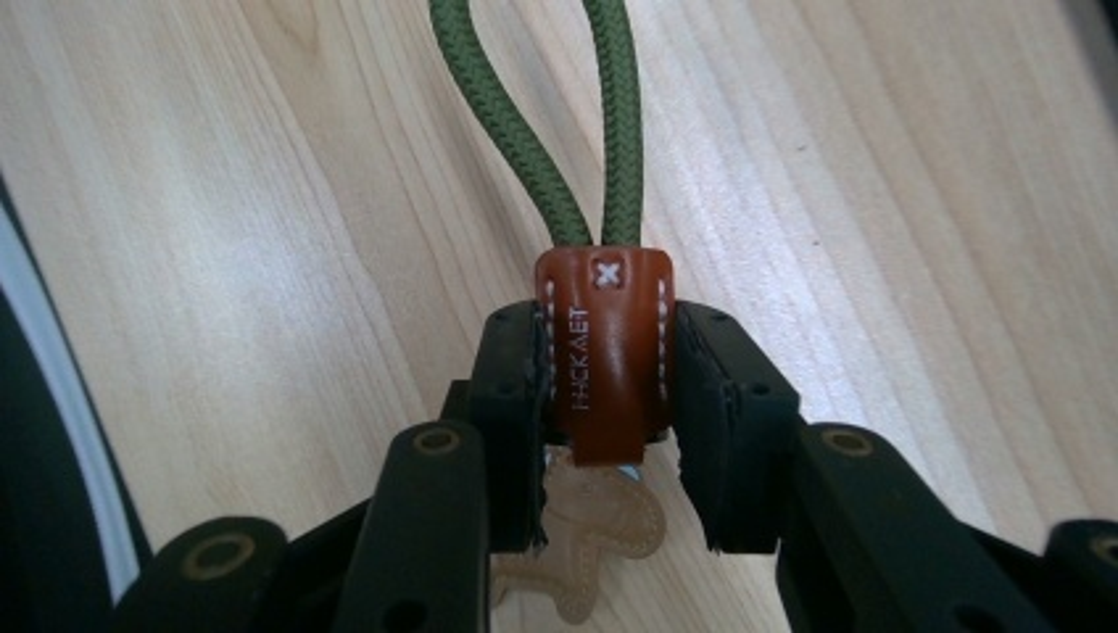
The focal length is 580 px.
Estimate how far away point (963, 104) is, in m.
0.139
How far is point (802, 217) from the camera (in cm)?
14.3
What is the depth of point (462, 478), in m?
0.061
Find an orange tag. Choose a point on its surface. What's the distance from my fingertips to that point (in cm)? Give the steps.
Where the fingertips would meet: pixel (603, 349), depth ≈ 11.2 cm
Orange tag: pixel (602, 283), depth ≈ 8.2 cm
Forward = object depth - fingertip depth = 8.2 - 11.2 = -3.0 cm
Right of the fingertips ≈ -0.2 cm
Down from the fingertips ≈ -1.1 cm
Distance = √(forward² + right² + down²) = √((-3.0)² + (-0.2)² + (-1.1)²) = 3.2 cm
